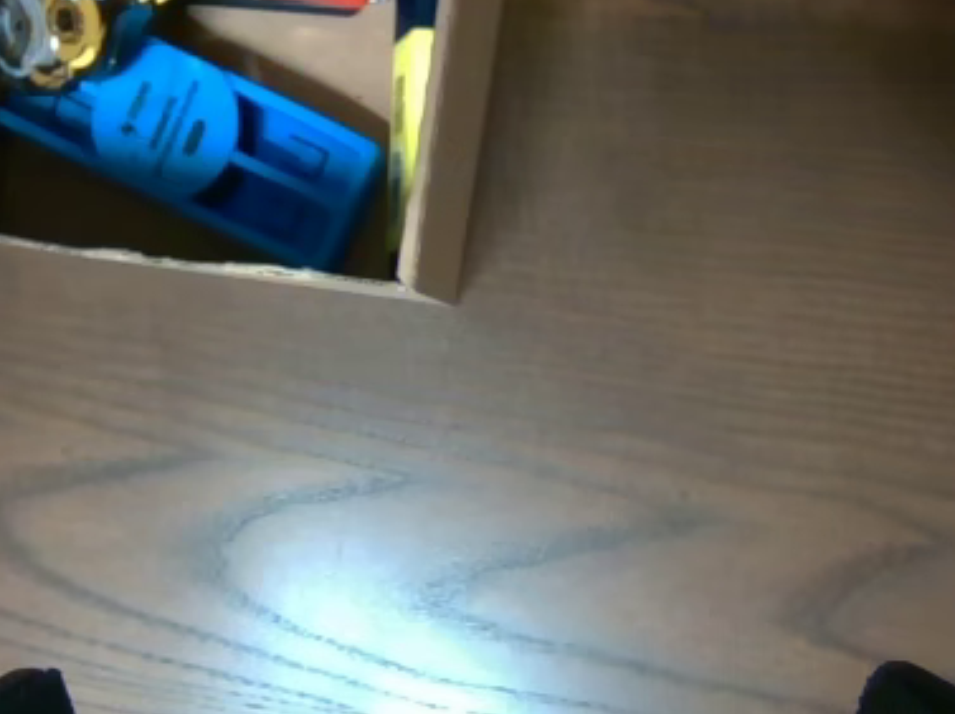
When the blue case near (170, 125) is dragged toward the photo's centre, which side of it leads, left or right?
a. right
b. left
a

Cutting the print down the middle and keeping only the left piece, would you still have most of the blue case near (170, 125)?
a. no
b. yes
b

